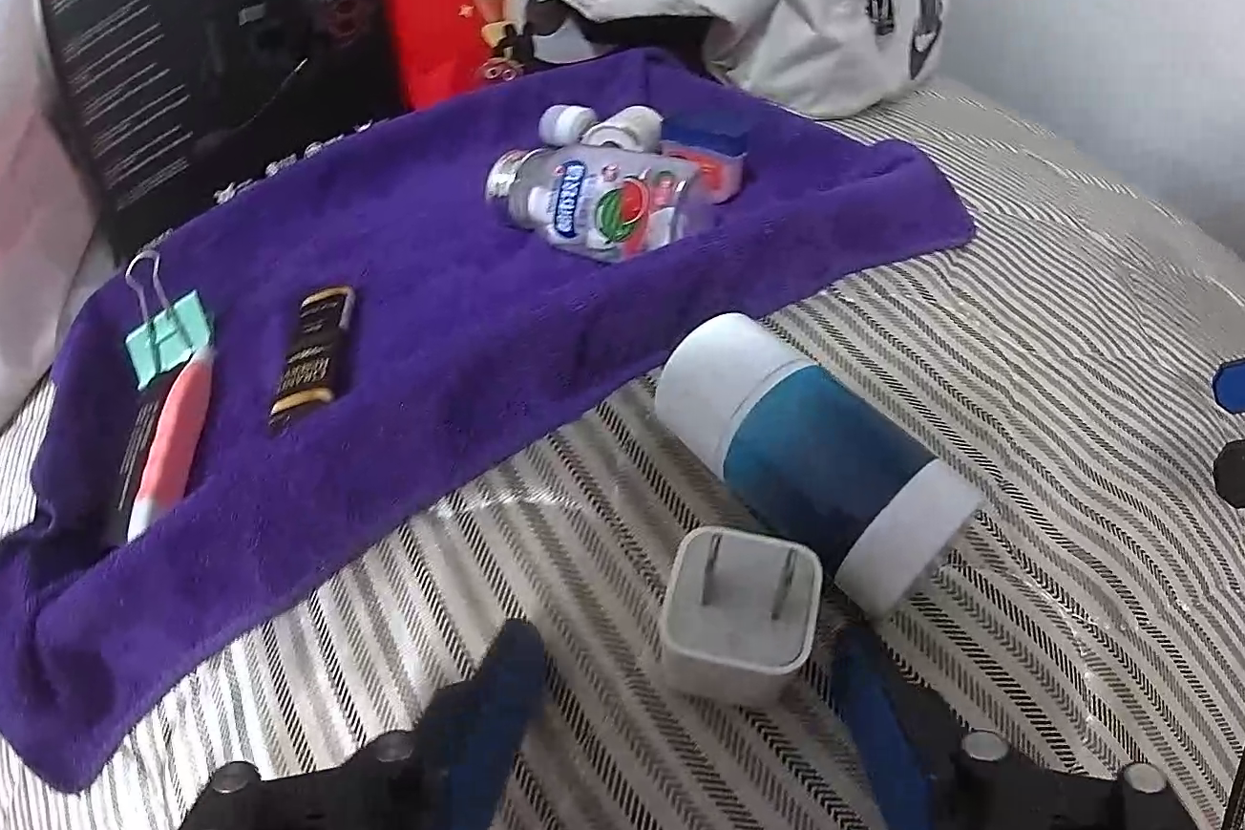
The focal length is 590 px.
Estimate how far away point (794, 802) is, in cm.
10.3
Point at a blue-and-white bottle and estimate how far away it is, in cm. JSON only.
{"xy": [817, 448], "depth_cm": 11.6}
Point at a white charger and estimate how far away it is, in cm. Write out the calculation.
Position in the image: (741, 629)
Opposite edges: (662, 600), (814, 637)
Span in pixels = sqrt((814 - 662)^2 + (637 - 600)^2) = 156 px
Actual span: about 2.8 cm
Depth = focal length * actual span / span in pixels = 590 * 2.8 / 156 = 10.6 cm
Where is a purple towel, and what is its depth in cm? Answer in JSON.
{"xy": [431, 276], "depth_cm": 19.6}
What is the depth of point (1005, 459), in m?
0.154
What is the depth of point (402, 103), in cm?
28.0
